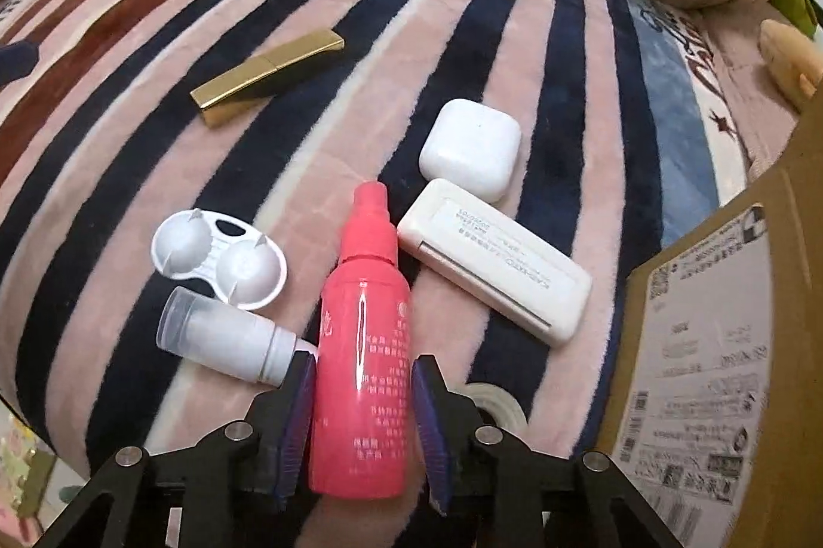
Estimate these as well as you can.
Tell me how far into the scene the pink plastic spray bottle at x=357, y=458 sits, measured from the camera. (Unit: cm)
9.8 centimetres from the camera.
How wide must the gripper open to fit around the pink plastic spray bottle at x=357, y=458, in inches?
Somewhere near 1.1 inches.
